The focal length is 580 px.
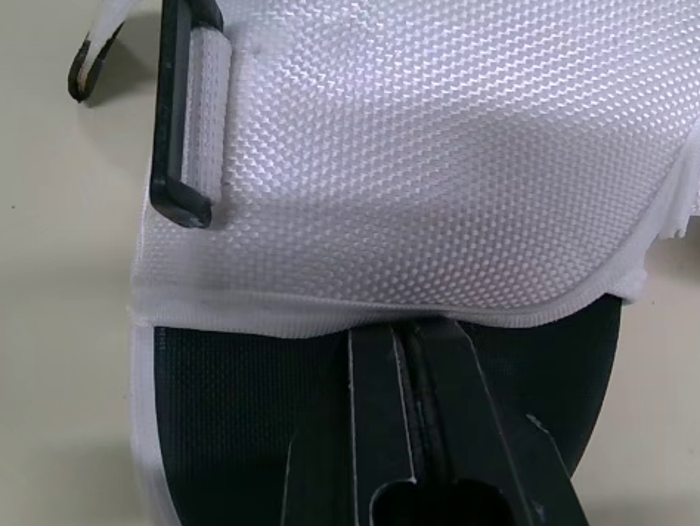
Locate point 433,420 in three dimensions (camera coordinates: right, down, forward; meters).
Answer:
(0.009, 0.018, 0.064)

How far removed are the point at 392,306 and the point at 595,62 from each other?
0.159 feet

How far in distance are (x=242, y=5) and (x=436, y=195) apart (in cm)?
4.0

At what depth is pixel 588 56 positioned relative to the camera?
0.290 ft

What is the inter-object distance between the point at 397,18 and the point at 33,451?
0.301ft

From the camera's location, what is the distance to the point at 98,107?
0.399 feet

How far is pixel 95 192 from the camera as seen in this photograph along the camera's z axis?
0.115 metres

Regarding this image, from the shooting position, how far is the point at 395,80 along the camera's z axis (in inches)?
3.28

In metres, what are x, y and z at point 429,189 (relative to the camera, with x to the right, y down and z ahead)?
(0.011, -0.011, 0.084)

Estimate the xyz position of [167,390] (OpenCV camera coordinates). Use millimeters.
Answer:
(-30, 21, 95)

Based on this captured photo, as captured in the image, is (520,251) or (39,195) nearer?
(520,251)

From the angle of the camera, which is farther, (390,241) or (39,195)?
(39,195)

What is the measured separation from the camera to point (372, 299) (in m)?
0.087

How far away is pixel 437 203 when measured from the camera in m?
0.085

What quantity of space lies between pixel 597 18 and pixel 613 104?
0.013 m

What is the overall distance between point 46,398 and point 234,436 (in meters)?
0.034

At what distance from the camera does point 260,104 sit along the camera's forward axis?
0.082 meters

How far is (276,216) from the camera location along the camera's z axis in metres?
0.082

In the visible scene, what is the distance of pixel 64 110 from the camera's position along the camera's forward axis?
0.119 meters

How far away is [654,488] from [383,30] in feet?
0.390

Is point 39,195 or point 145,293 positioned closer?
point 145,293
